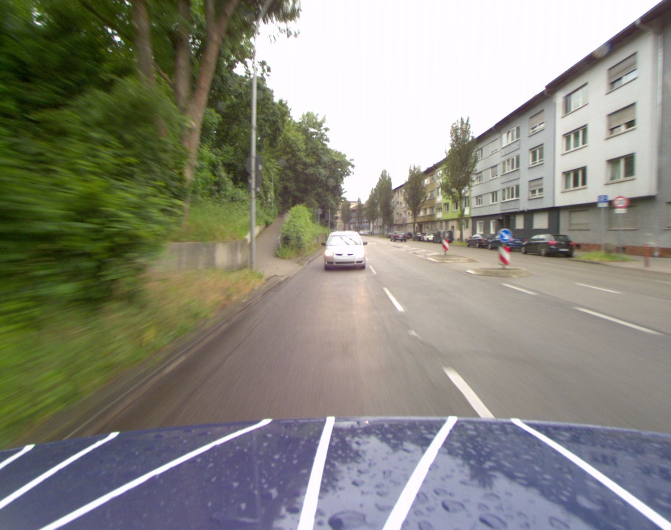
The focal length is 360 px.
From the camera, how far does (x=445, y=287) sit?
33.1 feet

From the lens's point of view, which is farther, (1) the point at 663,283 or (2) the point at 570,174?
(2) the point at 570,174

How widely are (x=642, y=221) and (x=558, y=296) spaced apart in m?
18.2

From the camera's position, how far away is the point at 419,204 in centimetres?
6361

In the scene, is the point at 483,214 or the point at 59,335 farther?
the point at 483,214

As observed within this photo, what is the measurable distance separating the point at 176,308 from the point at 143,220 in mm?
1490

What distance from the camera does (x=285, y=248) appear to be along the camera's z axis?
18472 millimetres

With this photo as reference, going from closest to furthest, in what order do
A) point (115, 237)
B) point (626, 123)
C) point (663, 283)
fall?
point (115, 237) < point (663, 283) < point (626, 123)

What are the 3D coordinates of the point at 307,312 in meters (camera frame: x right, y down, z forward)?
(-0.61, 0.96, 7.65)

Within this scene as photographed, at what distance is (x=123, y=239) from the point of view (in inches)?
172

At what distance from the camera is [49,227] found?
12.0ft

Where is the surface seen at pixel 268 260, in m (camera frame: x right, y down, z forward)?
(-3.23, -0.26, 17.32)

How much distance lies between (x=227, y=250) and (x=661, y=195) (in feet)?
75.0

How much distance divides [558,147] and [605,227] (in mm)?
8064

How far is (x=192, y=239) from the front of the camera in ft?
33.7

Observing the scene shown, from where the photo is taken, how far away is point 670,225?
1937 cm

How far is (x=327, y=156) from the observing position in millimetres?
39987

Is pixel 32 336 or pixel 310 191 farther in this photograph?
pixel 310 191

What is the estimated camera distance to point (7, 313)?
10.3ft

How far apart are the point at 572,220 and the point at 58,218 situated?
31976 mm

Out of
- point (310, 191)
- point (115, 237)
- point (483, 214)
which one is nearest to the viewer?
point (115, 237)

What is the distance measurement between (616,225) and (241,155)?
27.1m

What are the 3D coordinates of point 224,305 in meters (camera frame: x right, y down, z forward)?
(-2.21, 0.77, 7.22)
